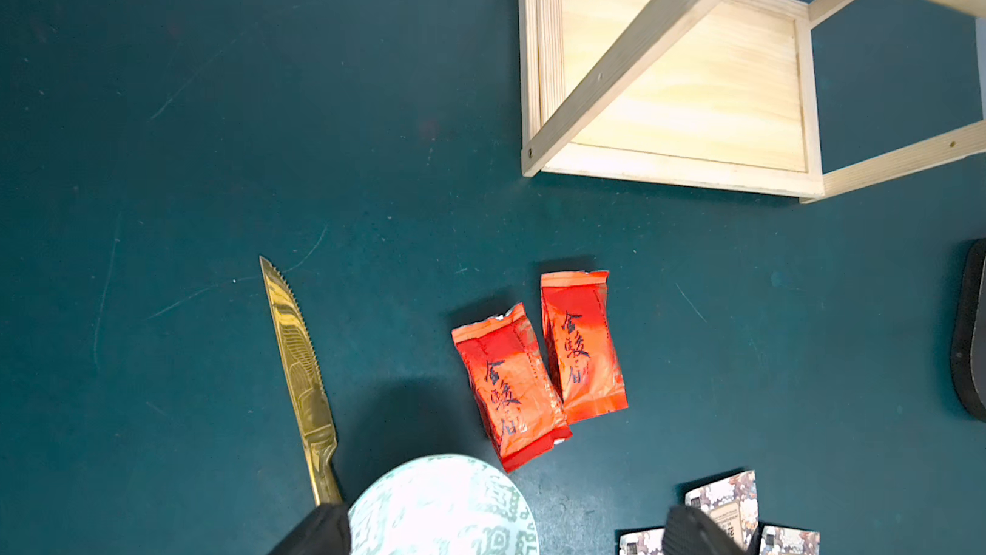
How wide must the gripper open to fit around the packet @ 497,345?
5.0 cm.
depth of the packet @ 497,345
27.7 cm.
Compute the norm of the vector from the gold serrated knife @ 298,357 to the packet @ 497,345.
12.5 cm.
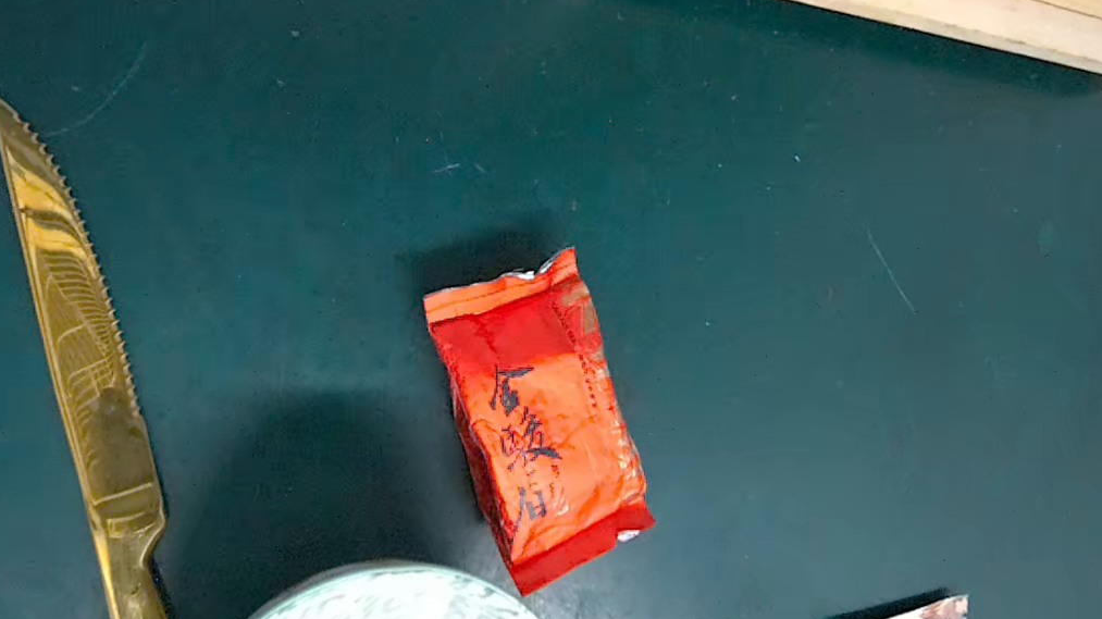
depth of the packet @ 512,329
23.4 cm.
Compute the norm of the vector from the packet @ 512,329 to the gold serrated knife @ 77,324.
12.5 cm.
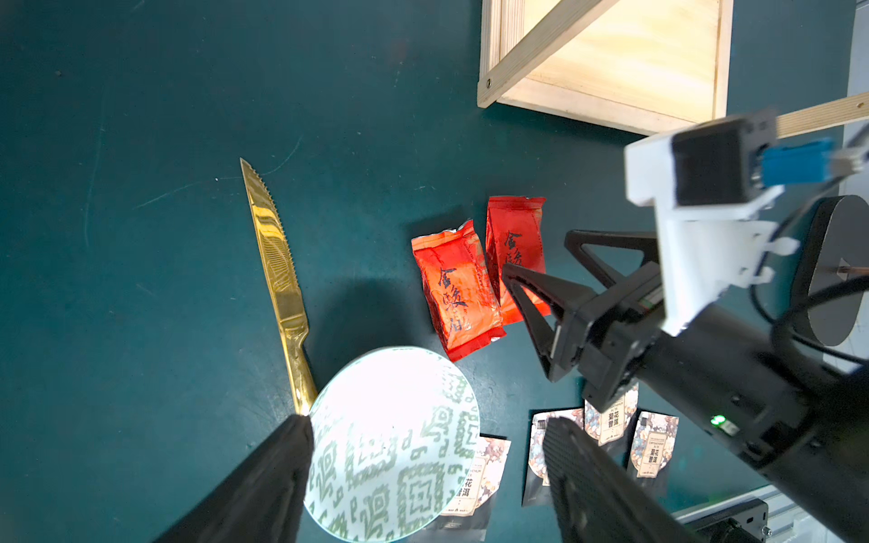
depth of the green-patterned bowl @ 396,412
24.0 cm.
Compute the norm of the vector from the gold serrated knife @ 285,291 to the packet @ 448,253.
12.1 cm.
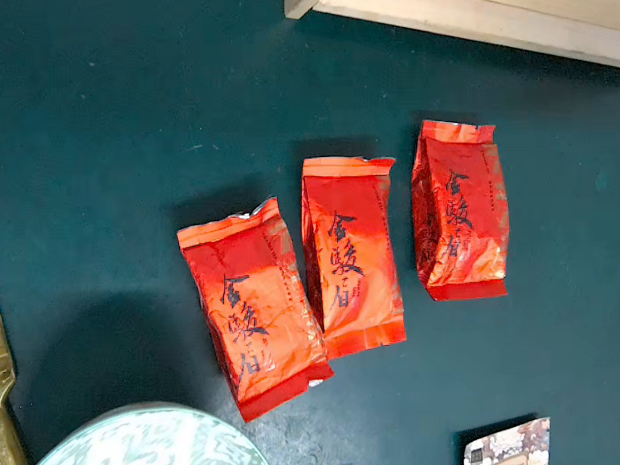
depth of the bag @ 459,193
26.8 cm.
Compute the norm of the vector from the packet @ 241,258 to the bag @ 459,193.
13.7 cm.
